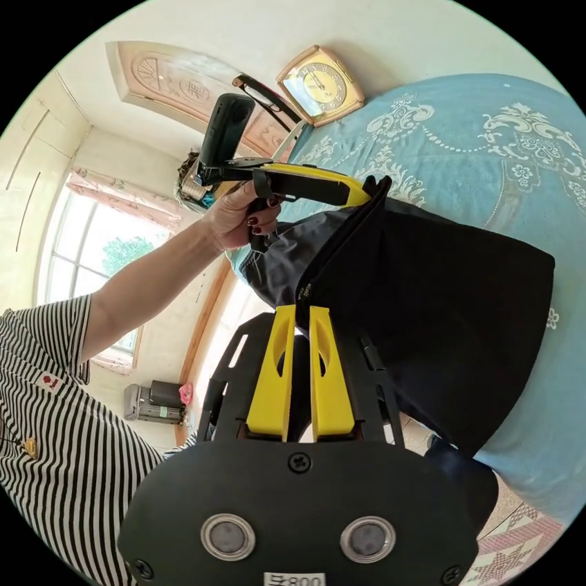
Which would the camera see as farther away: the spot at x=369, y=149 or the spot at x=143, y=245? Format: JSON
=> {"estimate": "spot at x=143, y=245"}
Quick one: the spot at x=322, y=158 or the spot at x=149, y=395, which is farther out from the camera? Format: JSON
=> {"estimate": "spot at x=149, y=395"}
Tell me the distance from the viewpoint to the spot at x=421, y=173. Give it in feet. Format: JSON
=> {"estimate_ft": 1.2}
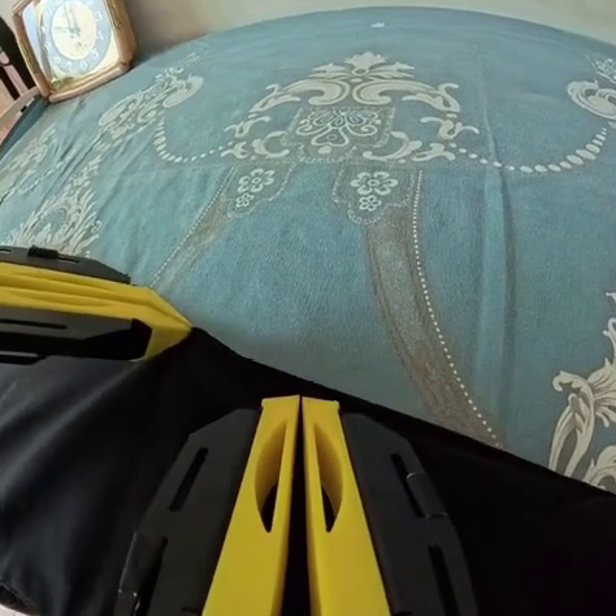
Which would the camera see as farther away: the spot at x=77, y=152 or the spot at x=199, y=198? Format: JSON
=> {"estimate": "spot at x=77, y=152"}
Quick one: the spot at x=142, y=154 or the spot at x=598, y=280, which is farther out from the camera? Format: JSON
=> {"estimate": "spot at x=142, y=154"}
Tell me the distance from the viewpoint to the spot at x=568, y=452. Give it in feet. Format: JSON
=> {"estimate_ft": 0.6}
